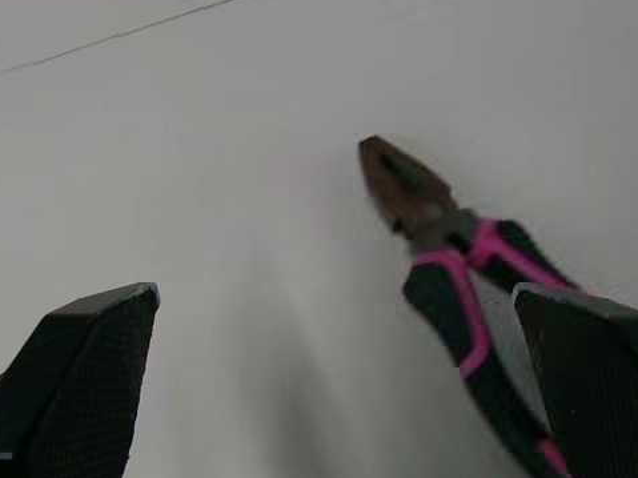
Operator: Pixel (309, 264) — depth, in millimetres? Roughly is fine.
Robot: From the viewpoint of this photo, pixel (309, 264) is 187 millimeters away.
Operator: What's the range from the camera to pixel (68, 365), in millimetres? Roughly is fine.
Robot: In camera coordinates, pixel (68, 365) has a depth of 62 millimeters.
Operator: Pixel (95, 53) or pixel (440, 301), farther from camera?
Robot: Between pixel (95, 53) and pixel (440, 301), the one lying at greater depth is pixel (95, 53).
Operator: At what distance from the camera does pixel (352, 412) appear, in millimetres? Roughly is fine.
Robot: From the lens, pixel (352, 412) is about 159 millimeters away.
Operator: What's the camera's distance to pixel (199, 8), in millimetres? Roughly is fine.
Robot: The depth of pixel (199, 8) is 282 millimeters.
Operator: Give the 3D distance separating pixel (199, 8) and pixel (95, 53). Report lengths in millimetres. Roughly is fine.
Robot: Pixel (199, 8) and pixel (95, 53) are 60 millimeters apart.
Operator: Give me the depth of pixel (259, 288). Report lengths in millimetres. Roughly is fine.
Robot: Pixel (259, 288) is at a depth of 182 millimeters.
Operator: What's the spatial distance between pixel (440, 301) and pixel (68, 365), in millimetres? Roughly is fine.
Robot: From pixel (440, 301) to pixel (68, 365) it is 129 millimeters.
